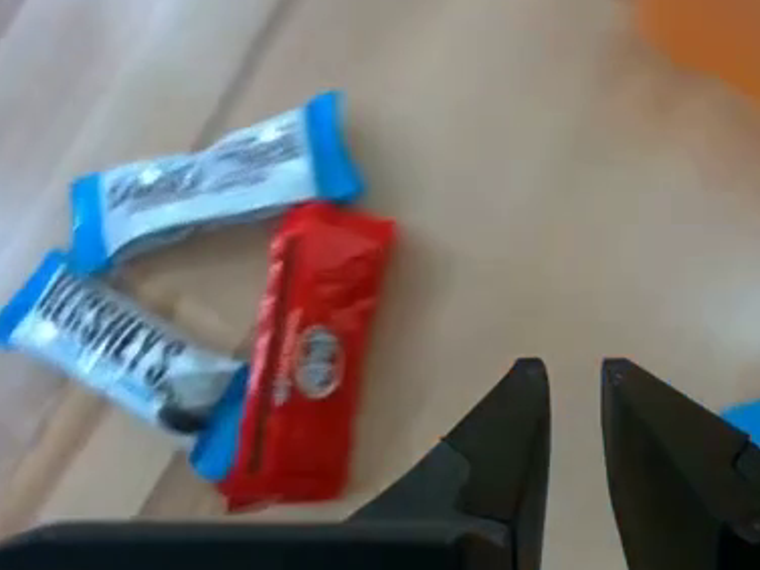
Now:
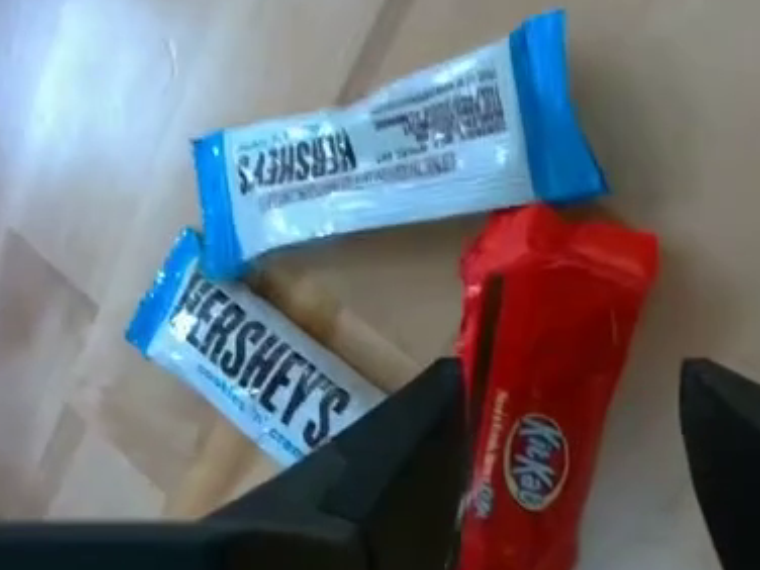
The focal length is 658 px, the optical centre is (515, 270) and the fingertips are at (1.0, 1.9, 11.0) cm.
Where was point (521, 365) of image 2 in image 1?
[309, 292]
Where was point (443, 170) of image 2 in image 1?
[259, 182]
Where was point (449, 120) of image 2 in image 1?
[266, 153]
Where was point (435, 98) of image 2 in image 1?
[257, 141]
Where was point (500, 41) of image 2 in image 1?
[302, 105]
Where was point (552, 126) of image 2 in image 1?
[331, 154]
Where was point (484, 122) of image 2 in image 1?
[288, 152]
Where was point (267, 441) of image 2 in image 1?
[115, 388]
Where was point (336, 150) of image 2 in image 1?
[187, 175]
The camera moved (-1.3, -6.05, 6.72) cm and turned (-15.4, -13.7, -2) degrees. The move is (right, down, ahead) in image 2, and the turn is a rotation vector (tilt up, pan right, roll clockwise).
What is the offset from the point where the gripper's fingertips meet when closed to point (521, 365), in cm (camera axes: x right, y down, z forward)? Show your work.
Same point in image 1: (309, 292)
Lens distortion: small
Corrected for the turn = (309, 292) rotated by (15.4, 13.7, 2) degrees = (473, 110)
Disparity in y = 110 - 365 = -255 px
Pixels from centre = 110 - 270 = -160 px
Depth = (focal length · move down - pixels from centre · move ahead) / disparity = (658 · (-6.05) - (-160) · 6.72) / (-255) = (-3980.9 - (-1075.2)) / (-255) = -2905.7 / (-255) = 11.4 cm
Right of the camera = (x - centre x) · depth / focal length = (521 - 515) · 11.4 / 658 = 0.1 cm
Down from the camera = (y - centre y) · depth / focal length = (365 - 270) · 11.4 / 658 = 1.6 cm
From the fingertips = (right, down, depth) - fingertips = (0.1, 1.6, 11.4) - (1.0, 1.9, 11.0) = (-0.9, -0.3, 0.4) cm
Is that point where the fingertips would close? maybe
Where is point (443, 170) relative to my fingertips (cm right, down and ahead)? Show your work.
Same point in image 1: (259, 182)
Lens distortion: small
Corrected for the turn = (259, 182) rotated by (15.4, 13.7, 2) degrees = (423, -5)
Disparity in y = -5 - 170 = -175 px
Pixels from centre = -5 - 270 = -275 px
Depth = (focal length · move down - pixels from centre · move ahead) / disparity = (658 · (-6.05) - (-275) · 6.72) / (-175) = (-3980.9 - (-1848)) / (-175) = -2132.9 / (-175) = 12.2 cm
Right of the camera = (x - centre x) · depth / focal length = (443 - 515) · 12.2 / 658 = -1.3 cm
Down from the camera = (y - centre y) · depth / focal length = (170 - 270) · 12.2 / 658 = -1.9 cm
From the fingertips = (right, down, depth) - fingertips = (-1.3, -1.9, 12.2) - (1.0, 1.9, 11.0) = (-2.3, -3.8, 1.2) cm
Is that point where the fingertips would close? no
